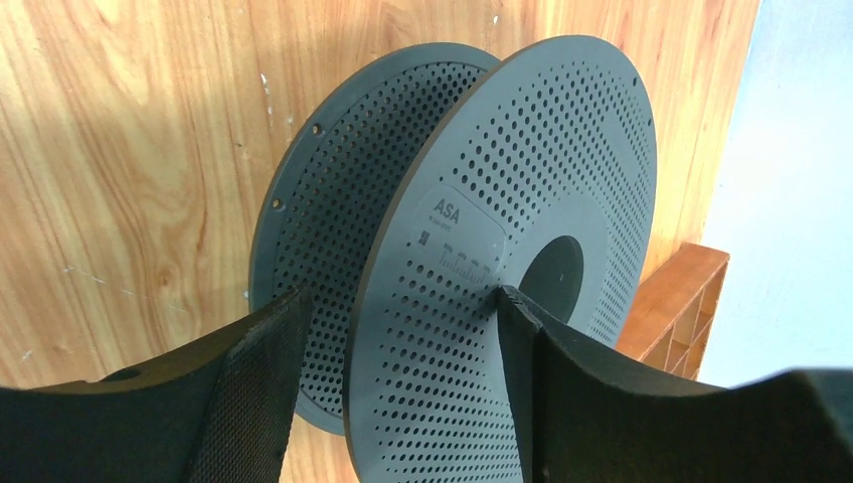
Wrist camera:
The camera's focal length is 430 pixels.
The grey spool at (522, 205) is located 5 cm from the end effector's fingertips.
